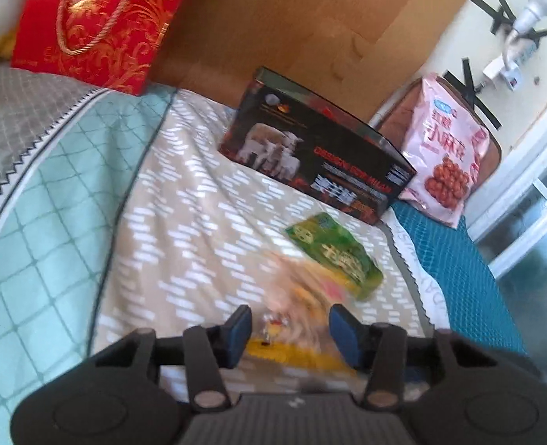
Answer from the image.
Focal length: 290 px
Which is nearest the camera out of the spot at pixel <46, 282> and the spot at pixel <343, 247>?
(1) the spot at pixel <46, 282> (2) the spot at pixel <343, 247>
1
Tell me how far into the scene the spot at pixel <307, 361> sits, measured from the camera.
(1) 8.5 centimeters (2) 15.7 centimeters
2
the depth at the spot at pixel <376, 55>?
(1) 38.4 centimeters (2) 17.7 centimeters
1
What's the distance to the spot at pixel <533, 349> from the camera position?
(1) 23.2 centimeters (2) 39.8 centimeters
2
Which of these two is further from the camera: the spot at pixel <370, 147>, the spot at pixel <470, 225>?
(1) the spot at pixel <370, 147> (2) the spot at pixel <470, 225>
2
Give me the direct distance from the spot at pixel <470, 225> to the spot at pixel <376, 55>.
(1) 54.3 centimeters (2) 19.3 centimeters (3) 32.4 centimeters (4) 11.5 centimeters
1
